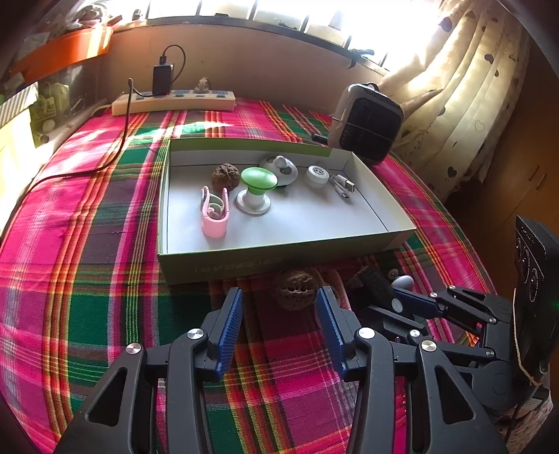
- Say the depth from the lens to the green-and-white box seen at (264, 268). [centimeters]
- 15 cm from the camera.
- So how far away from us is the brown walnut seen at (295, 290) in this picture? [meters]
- Depth: 0.13 m.
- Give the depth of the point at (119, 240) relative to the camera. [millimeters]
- The point at (119, 240) sits about 139 mm away.
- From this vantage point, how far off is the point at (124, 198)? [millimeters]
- Its depth is about 166 mm.
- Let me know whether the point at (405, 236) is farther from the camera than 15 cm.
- Yep
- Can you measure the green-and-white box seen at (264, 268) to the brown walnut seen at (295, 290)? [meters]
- Around 0.03 m.
